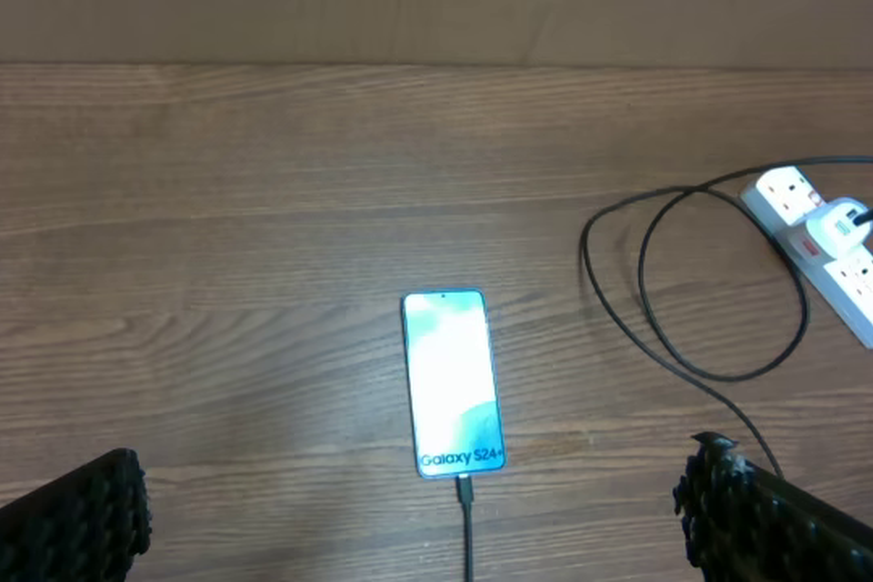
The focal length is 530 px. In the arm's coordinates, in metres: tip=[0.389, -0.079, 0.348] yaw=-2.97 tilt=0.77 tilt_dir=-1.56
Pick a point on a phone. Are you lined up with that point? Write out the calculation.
Phone: at (456, 417)
Going straight down, the gripper lands at: (325, 460)
Offset right in the image ≈ 0.108 m
Offset up in the image ≈ 0.036 m
Image right, in the arm's axes = (cos(yaw), sin(yaw)) = (cos(-2.97), sin(-2.97)) = (-0.985, -0.171)
Image up, in the arm's axes = (-sin(yaw), cos(yaw)) = (0.171, -0.985)
Move = offset right · image right + offset up · image up = 0.108 · (-0.985, -0.171) + 0.036 · (0.171, -0.985) = (-0.100, -0.054) m
Goal = tip + move = (0.389, -0.079) + (-0.100, -0.054) = (0.289, -0.133) m
Distance to move = √((-0.100)² + (-0.054)²) = 0.114 m
Lined up (within 0.02 m)? 0.114 ≥ 0.02, so no
